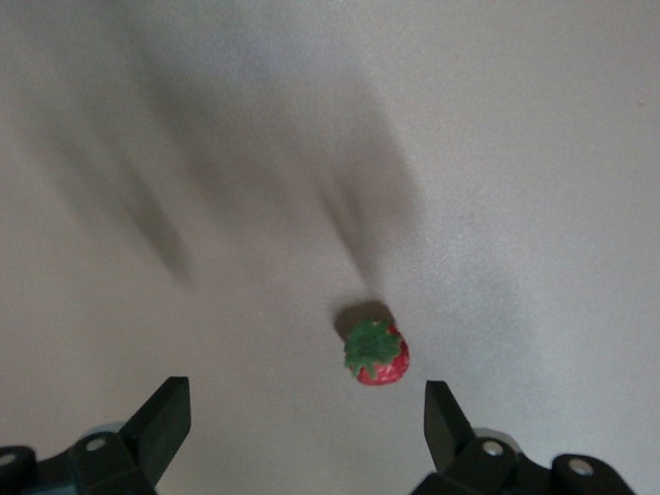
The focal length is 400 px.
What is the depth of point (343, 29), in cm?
15.6
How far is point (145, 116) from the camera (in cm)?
17.0
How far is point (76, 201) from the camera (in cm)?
18.5
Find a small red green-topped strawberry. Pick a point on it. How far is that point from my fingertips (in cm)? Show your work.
Where the fingertips would meet: pixel (308, 403), depth ~ 16.4 cm
Small red green-topped strawberry: pixel (376, 350), depth ~ 19.4 cm
Ahead = object depth - fingertip depth = 19.4 - 16.4 = 3.0 cm
Right of the fingertips ~ 3.2 cm
Down from the fingertips ~ -1.5 cm
Straight-line distance = sqrt(ahead**2 + right**2 + down**2) = sqrt(3.0**2 + 3.2**2 + (-1.5)**2) = 4.6 cm
